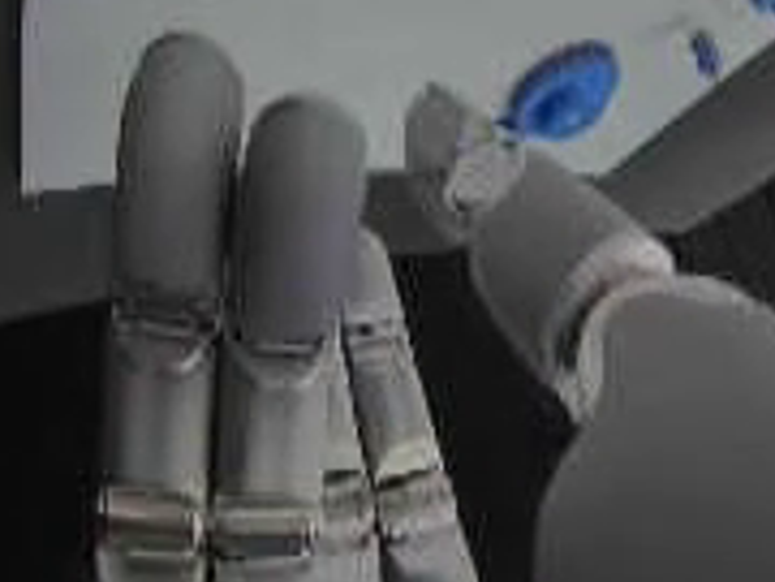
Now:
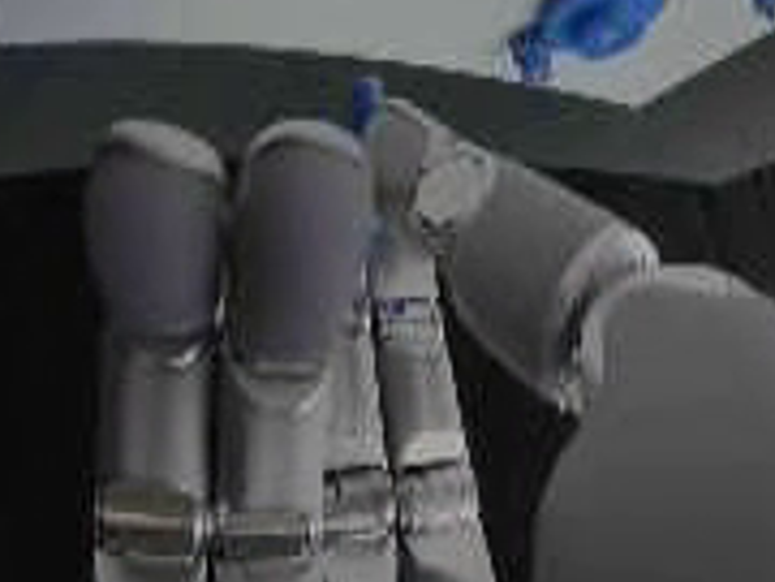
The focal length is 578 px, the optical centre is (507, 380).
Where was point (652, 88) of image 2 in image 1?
[616, 155]
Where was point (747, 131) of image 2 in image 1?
[705, 178]
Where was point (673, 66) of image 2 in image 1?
[632, 134]
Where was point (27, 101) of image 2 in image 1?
[48, 242]
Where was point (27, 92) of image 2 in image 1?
[48, 234]
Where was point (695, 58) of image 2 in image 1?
[650, 122]
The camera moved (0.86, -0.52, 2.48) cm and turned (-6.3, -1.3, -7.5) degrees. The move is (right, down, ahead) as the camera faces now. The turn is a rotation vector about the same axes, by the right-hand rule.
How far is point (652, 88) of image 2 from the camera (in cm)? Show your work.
Same point in image 1: (616, 155)
Lens distortion: too large to triangulate
Estimated depth ≈ 38.6 cm
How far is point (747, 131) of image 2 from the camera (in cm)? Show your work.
Same point in image 1: (705, 178)
Lens distortion: too large to triangulate
Estimated depth ≈ 56.3 cm
